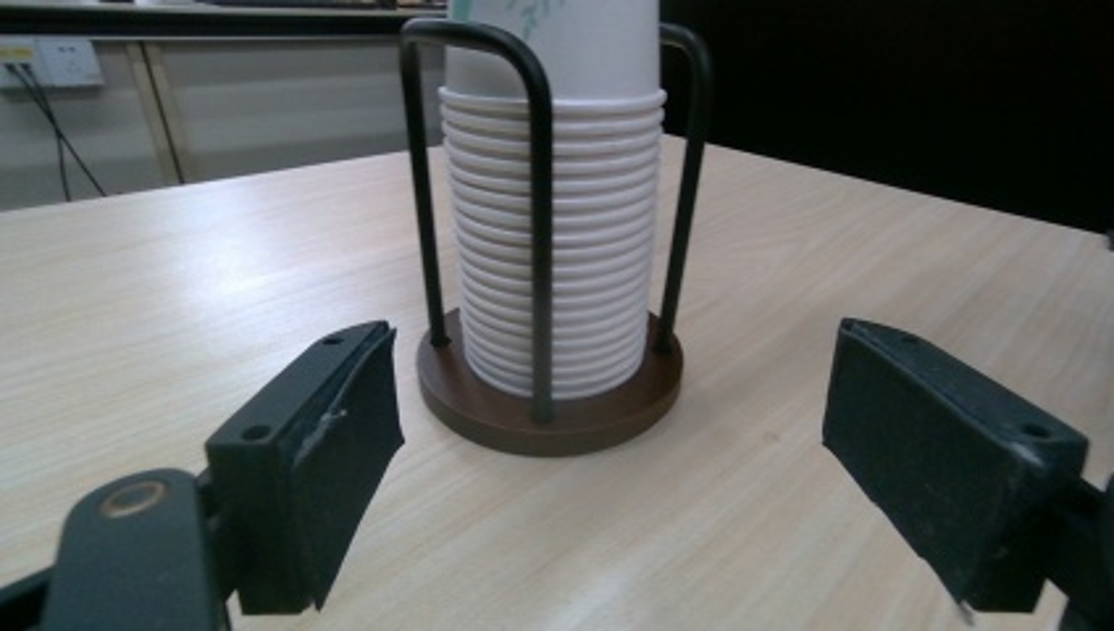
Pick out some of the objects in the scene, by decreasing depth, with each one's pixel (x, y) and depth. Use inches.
white power outlet: [51, 61]; 44.6 in
white paper cup: [518, 385]; 8.0 in
white paper cup: [518, 350]; 7.7 in
white paper cup: [600, 329]; 7.6 in
white paper cup: [471, 240]; 7.4 in
white paper cup: [608, 287]; 7.3 in
white paper cup: [574, 308]; 7.3 in
white paper cup: [645, 193]; 7.1 in
white paper cup: [589, 269]; 7.1 in
white paper cup: [516, 232]; 6.9 in
white paper cup: [474, 161]; 6.7 in
white paper cup: [613, 182]; 6.7 in
white paper cup: [652, 101]; 6.7 in
white paper cup: [482, 143]; 6.5 in
white paper cup: [497, 124]; 6.3 in
white paper cup: [587, 48]; 6.0 in

